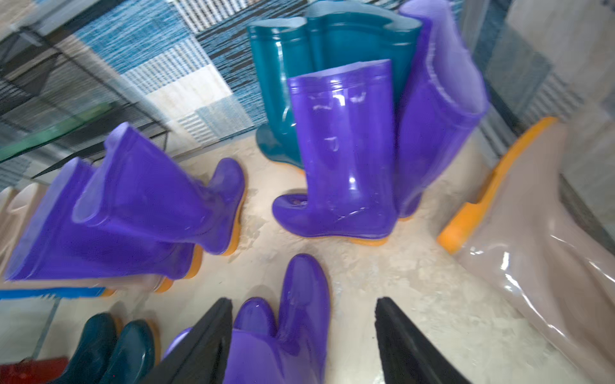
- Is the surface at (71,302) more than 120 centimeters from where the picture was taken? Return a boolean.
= False
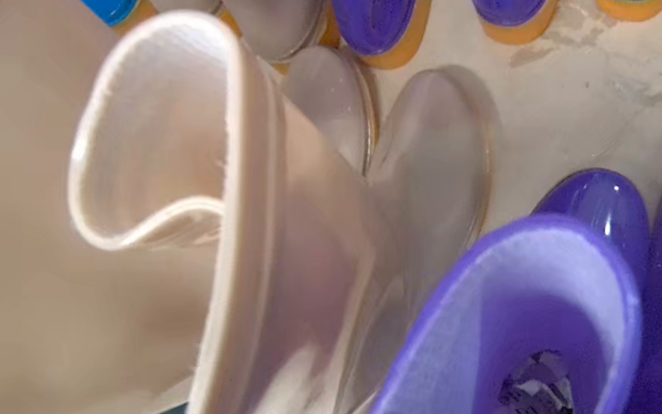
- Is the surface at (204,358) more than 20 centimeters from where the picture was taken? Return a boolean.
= False
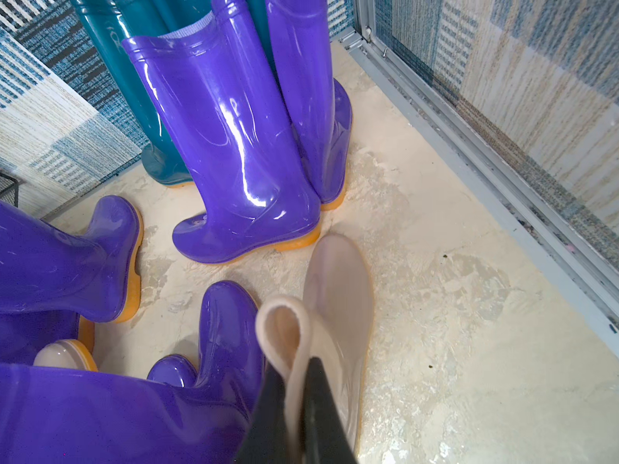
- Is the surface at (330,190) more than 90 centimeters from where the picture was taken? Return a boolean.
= False
